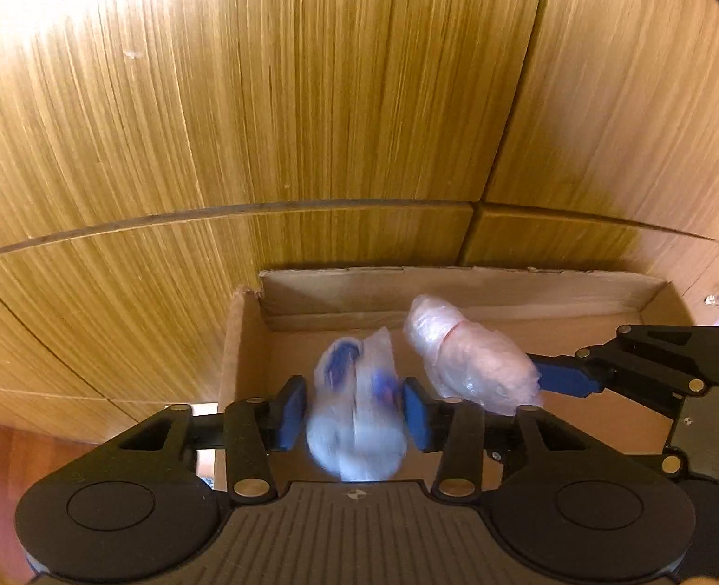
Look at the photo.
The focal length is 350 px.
Question: Quick one: depth of the wooden cabinet @ (310, 129)? Report lengths in mm.
Answer: 113

Question: how far is it the wooden cabinet @ (310, 129) to the cardboard box @ (245, 342)
Report lengths in mm.
Answer: 96

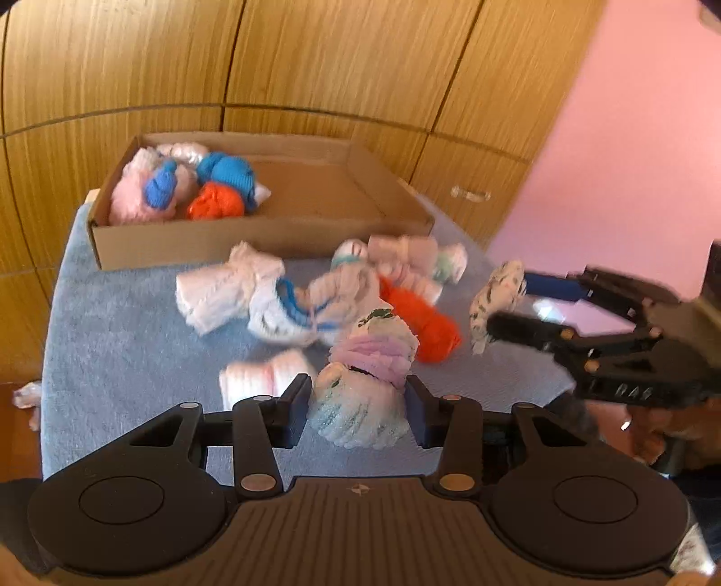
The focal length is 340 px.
Question: Quick one: depth of the blue cloth @ (113, 343)? Report lengths in mm.
Answer: 192

Question: how far is it point (597, 359) to the large orange roll @ (426, 322)
Report lengths in mm.
Answer: 132

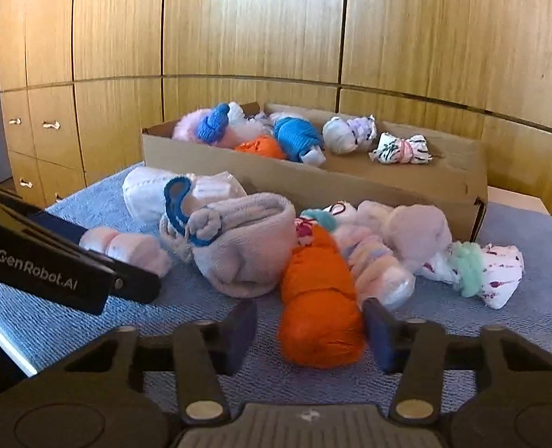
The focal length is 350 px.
Question: Quick one: depth of point (138, 183)? Report lengths in mm.
Answer: 241

Question: how far is it point (204, 186) to point (138, 183)
Report lengths in mm.
Answer: 64

